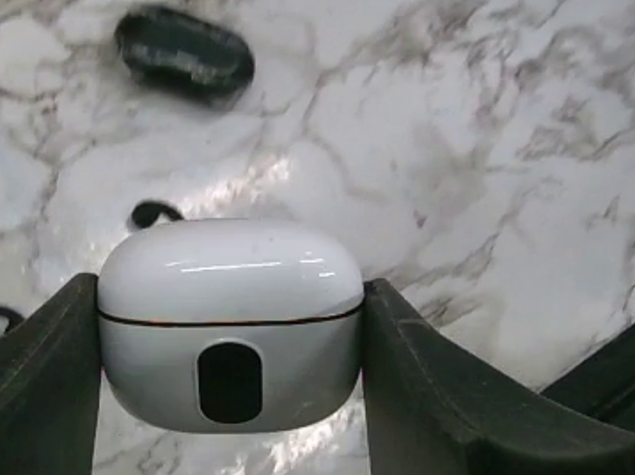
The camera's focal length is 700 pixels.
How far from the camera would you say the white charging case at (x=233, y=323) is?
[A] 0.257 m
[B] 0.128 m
[B]

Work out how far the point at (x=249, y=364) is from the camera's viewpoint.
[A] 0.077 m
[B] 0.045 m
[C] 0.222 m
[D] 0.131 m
[D]

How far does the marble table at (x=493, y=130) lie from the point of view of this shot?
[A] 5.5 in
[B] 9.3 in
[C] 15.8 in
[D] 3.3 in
[C]

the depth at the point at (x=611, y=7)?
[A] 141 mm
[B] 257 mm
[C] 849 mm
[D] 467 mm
[D]

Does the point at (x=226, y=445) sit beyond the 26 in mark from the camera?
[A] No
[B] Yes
[A]

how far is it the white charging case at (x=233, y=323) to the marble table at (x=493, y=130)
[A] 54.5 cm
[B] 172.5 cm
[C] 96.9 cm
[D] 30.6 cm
[D]

